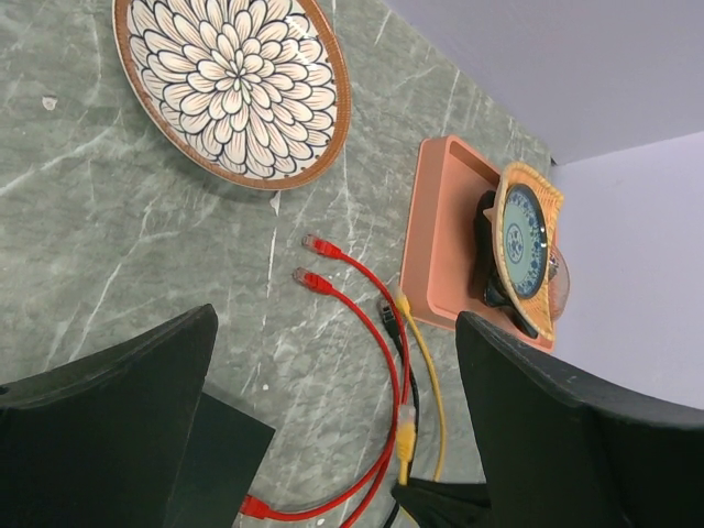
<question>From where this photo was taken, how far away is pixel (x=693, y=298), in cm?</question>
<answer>66.8cm</answer>
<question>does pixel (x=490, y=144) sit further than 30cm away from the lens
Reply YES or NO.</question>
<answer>YES</answer>
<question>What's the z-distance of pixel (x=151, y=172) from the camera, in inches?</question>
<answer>12.3in</answer>
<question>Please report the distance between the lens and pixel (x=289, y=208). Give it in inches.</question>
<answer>15.6in</answer>
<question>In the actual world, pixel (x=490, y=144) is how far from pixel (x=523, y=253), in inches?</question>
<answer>7.5in</answer>
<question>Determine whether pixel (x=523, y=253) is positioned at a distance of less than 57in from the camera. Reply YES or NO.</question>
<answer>YES</answer>
